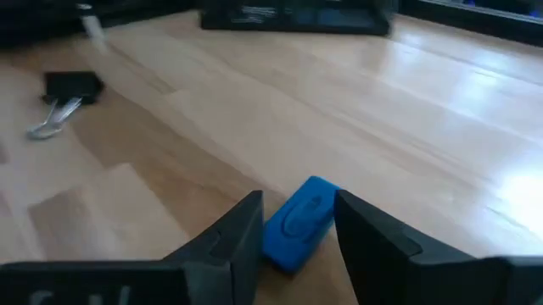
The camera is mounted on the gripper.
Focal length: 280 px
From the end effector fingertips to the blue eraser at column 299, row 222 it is 0.4 inches.
